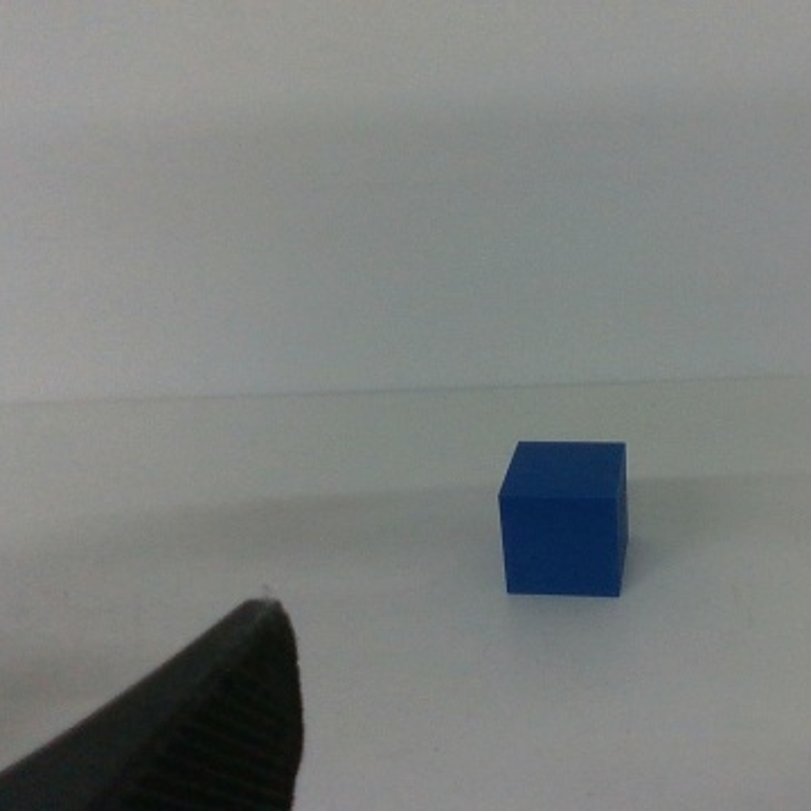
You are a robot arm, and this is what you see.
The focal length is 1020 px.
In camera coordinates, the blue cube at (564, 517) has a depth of 17 inches.
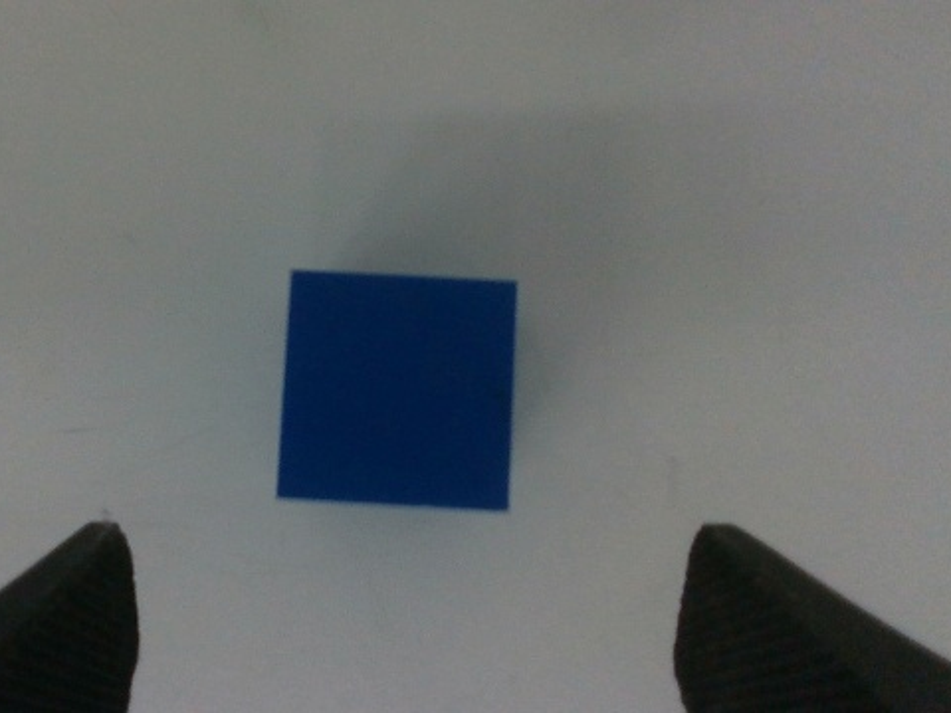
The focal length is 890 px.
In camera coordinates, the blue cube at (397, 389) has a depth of 7 inches.
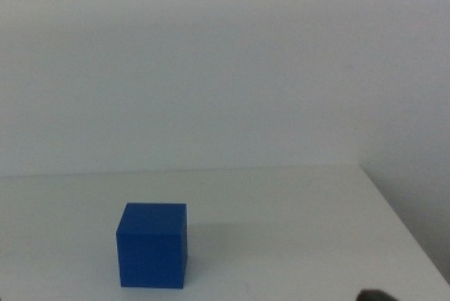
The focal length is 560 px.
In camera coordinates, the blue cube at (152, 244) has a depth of 17 inches.
